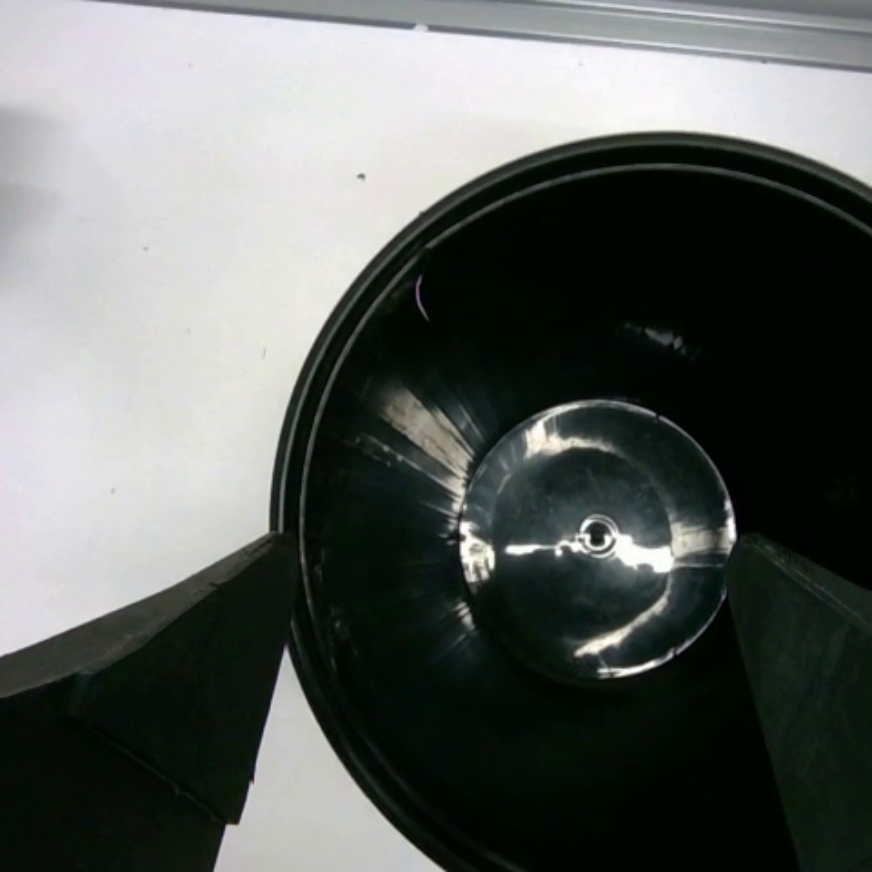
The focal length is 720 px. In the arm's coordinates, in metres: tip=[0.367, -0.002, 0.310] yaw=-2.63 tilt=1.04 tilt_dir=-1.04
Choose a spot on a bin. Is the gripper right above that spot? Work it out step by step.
Bin: at (384, 471)
Going straight down, the gripper lands at: (532, 569)
Gap right in the image ≈ -0.057 m
Gap up in the image ≈ 0.038 m
Image right, in the arm's axes = (cos(yaw), sin(yaw)) = (cos(-2.63), sin(-2.63)) = (-0.872, -0.490)
Image up, in the arm's axes = (-sin(yaw), cos(yaw)) = (0.490, -0.872)
Move = gap right · image right + gap up · image up = -0.057 · (-0.872, -0.490) + 0.038 · (0.490, -0.872) = (0.068, -0.005) m
New position = tip + move = (0.367, -0.002) + (0.068, -0.005) = (0.435, -0.007) m
Distance to move = √(0.068² + (-0.005)²) = 0.068 m
Lined up (within 0.02 m)? 0.068 ≥ 0.02, so no
